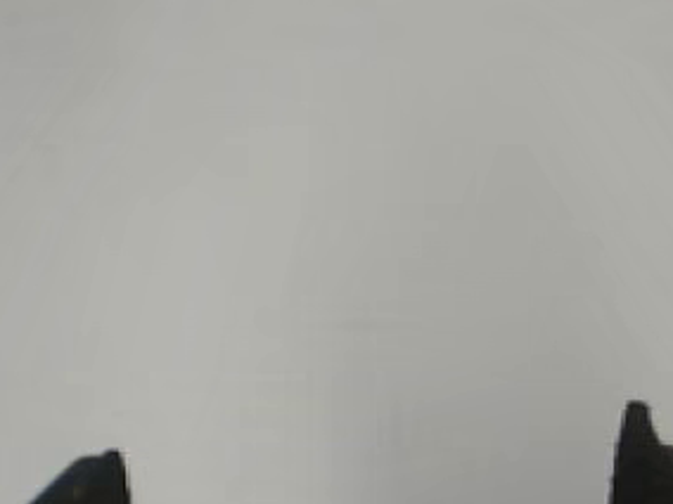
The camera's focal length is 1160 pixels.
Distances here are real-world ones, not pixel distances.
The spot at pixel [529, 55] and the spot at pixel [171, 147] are 15 cm apart.
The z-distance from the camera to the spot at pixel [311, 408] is 37 cm.
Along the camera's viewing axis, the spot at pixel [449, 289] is 40 cm out.
